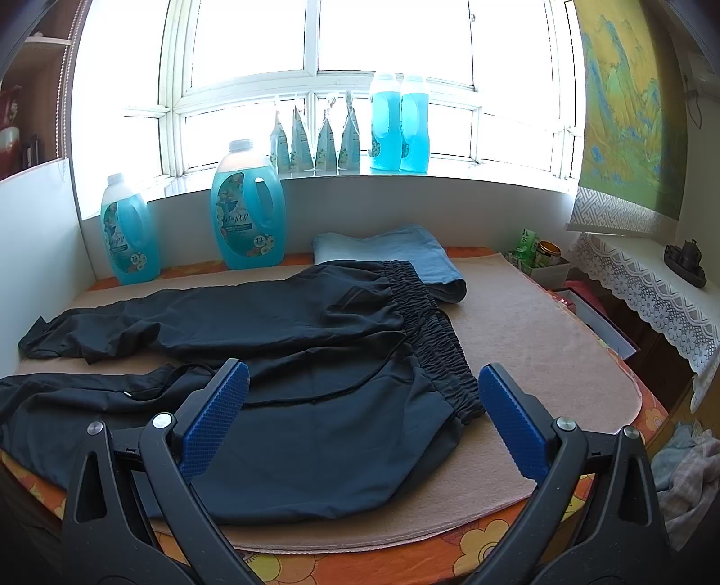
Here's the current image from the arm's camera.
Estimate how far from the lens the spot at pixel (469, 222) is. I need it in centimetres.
70.2 centimeters

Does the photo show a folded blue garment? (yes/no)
yes

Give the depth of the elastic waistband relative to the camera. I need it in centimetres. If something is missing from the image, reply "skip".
33.1 centimeters

